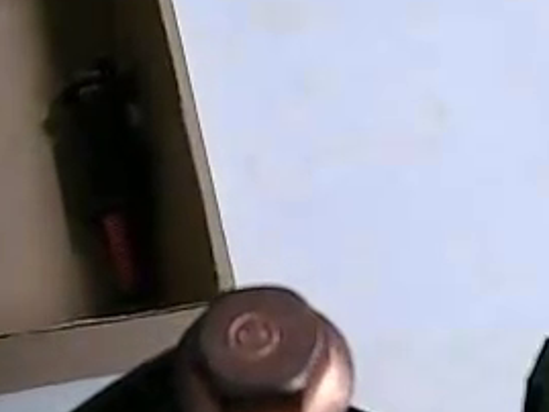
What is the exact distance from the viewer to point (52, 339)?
0.228 meters

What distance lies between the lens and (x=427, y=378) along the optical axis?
0.967 ft

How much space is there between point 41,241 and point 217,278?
74 millimetres

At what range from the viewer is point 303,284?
300 millimetres

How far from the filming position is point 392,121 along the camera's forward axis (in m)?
0.342

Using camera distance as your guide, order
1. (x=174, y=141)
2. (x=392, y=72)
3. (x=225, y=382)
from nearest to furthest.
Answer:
(x=225, y=382) → (x=174, y=141) → (x=392, y=72)

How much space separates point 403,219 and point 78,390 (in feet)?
0.412

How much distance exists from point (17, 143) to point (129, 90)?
41mm

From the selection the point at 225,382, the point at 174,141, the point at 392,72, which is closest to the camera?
the point at 225,382

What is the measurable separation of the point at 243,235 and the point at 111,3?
0.098 m

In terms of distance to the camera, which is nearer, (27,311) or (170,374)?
(170,374)

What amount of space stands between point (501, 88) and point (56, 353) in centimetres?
20.8

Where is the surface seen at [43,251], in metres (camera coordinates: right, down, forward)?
(-0.072, 0.014, 0.287)

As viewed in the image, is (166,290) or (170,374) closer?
(170,374)

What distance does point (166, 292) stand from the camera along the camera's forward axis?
277mm

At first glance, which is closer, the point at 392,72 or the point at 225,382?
the point at 225,382

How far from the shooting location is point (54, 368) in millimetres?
250

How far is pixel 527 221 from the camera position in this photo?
1.097 feet

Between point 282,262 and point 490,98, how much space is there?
11.5 centimetres

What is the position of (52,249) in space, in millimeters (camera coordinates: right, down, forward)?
(-70, 14, 288)

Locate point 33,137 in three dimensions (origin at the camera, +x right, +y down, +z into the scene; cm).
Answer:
(-8.0, -2.3, 30.6)

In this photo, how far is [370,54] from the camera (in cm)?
35.5

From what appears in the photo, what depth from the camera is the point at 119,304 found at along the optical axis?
284 mm
